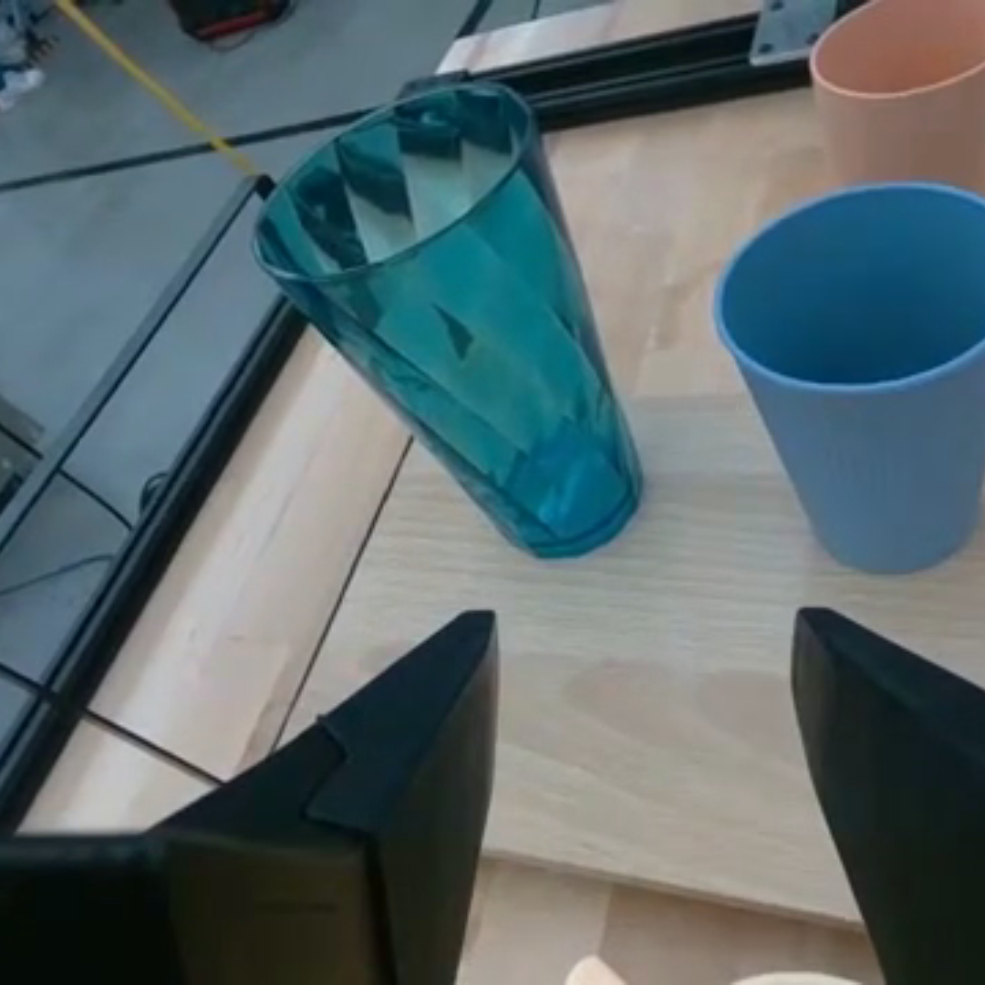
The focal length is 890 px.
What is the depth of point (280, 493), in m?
0.504
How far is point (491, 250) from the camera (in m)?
0.237
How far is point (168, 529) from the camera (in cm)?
50.6
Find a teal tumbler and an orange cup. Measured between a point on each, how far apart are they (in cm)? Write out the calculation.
Teal tumbler: at (502, 395), depth: about 27.5 cm
Orange cup: at (917, 58), depth: about 37.2 cm
Gap in the image plane: about 22.9 cm
Depth gap = 37.2 - 27.5 = 9.7 cm
Distance = sqrt(gap in the image plane^2 + depth gap^2) = sqrt(22.9^2 + 9.7^2) = 24.9 cm
